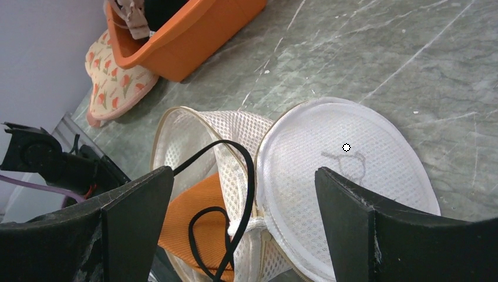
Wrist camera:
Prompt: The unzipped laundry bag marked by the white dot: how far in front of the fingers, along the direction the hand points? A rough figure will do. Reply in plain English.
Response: The approach depth from the fingertips to the unzipped laundry bag marked by the white dot is about 6 centimetres.

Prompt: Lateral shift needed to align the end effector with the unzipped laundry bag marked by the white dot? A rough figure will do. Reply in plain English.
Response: Relative to the jaws, the side-to-side position of the unzipped laundry bag marked by the white dot is 9 centimetres right.

